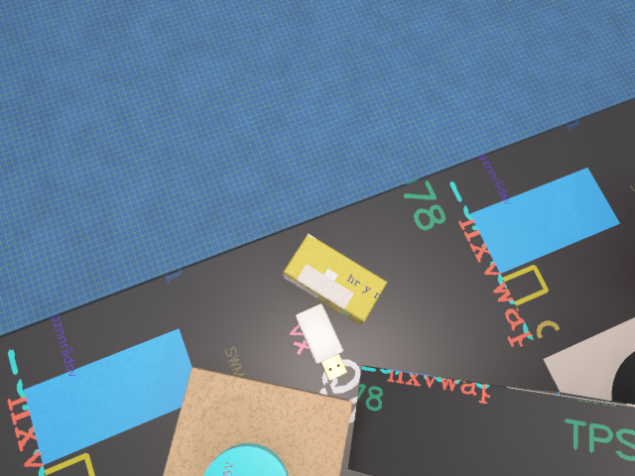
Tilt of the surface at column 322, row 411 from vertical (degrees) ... 90
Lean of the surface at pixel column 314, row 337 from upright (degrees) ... 90
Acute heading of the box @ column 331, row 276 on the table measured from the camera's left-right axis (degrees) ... 32
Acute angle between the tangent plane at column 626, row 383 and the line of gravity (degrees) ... 0
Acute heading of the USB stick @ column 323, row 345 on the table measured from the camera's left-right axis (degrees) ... 66
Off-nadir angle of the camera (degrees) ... 15
